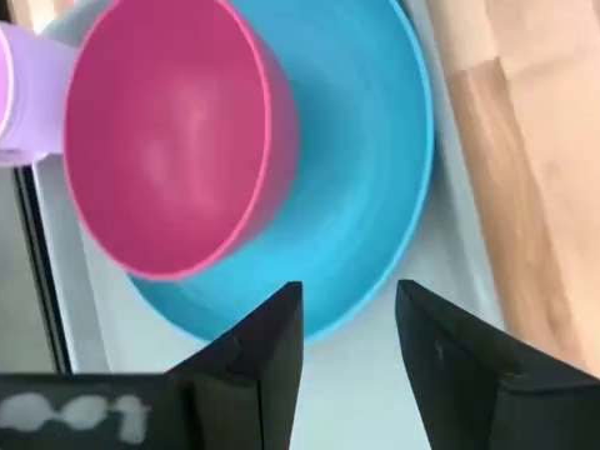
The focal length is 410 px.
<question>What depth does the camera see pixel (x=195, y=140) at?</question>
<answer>Estimated at 0.261 meters.</answer>
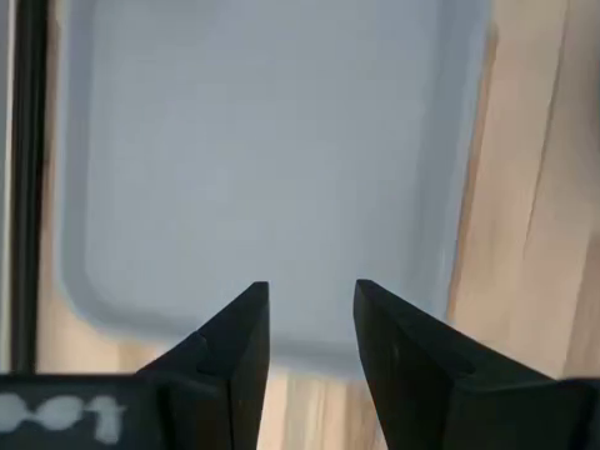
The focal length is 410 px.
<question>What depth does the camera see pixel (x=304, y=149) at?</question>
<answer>Estimated at 0.341 meters.</answer>
